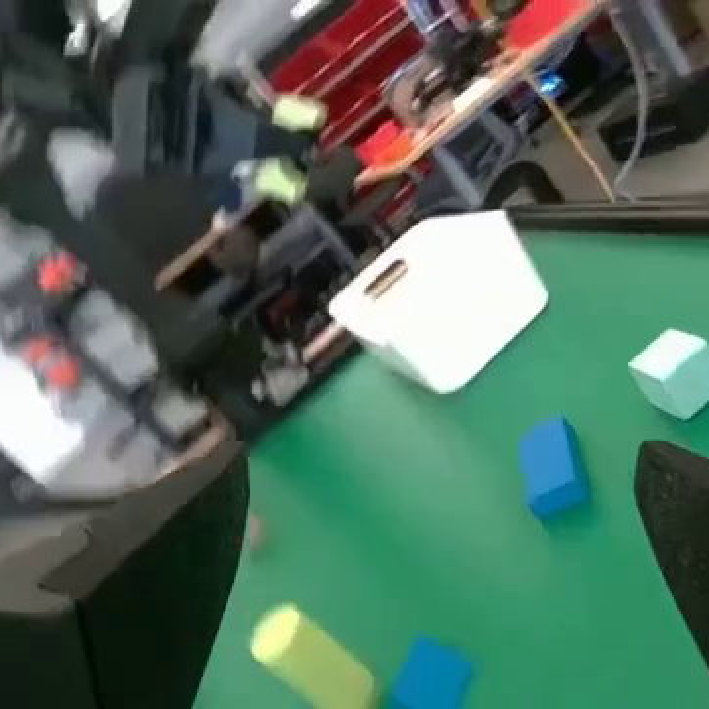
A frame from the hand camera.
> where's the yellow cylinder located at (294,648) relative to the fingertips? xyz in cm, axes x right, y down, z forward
(-4.9, 11.5, 18.0)
